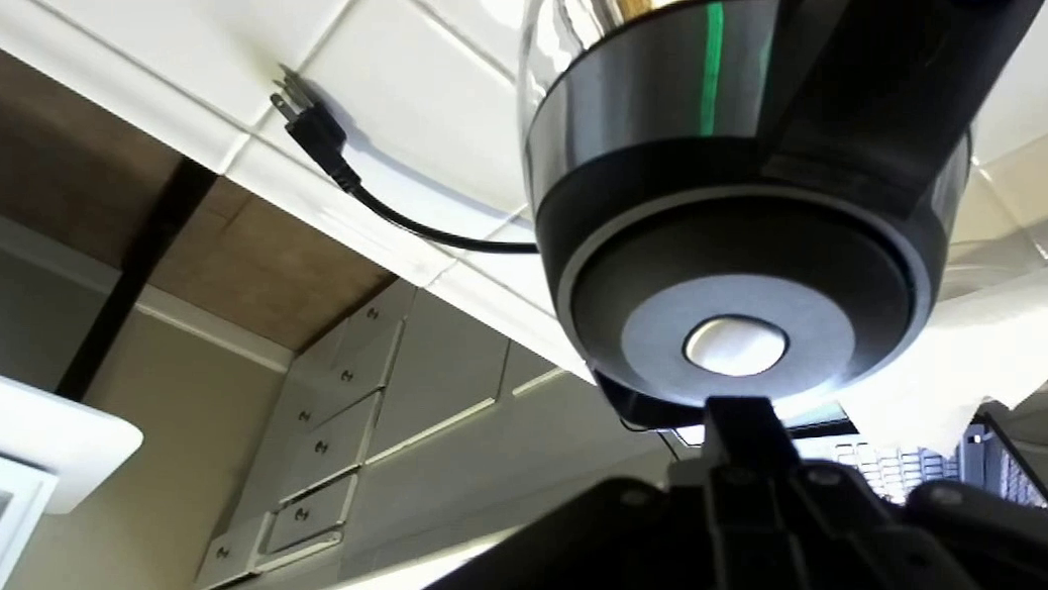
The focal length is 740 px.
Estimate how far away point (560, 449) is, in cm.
107.9
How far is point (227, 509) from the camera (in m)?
2.233
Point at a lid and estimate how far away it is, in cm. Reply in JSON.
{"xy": [742, 287], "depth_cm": 18.3}
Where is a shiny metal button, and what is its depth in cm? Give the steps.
Location: (734, 347)
Opposite edges: (687, 341), (783, 352)
Span in pixels = √((783 − 687)² + (352 − 341)²) = 97 px
True span ≈ 2.7 cm
Depth = focal length × true span / span in pixels = 740 × 2.7 / 97 = 20.6 cm
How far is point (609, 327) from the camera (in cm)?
20.5
